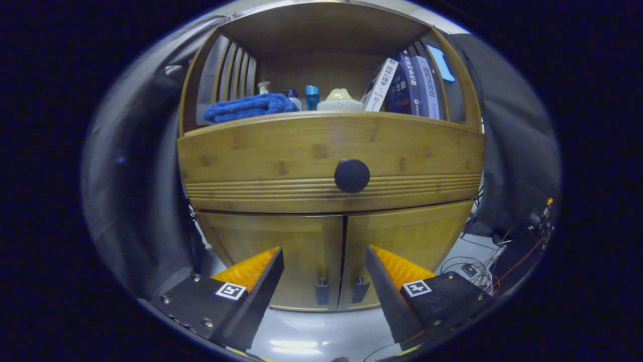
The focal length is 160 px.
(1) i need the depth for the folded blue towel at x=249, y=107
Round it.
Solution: About 0.23 metres.
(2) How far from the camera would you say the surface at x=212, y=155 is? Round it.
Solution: About 0.20 metres.
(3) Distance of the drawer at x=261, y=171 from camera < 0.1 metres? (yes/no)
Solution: No.
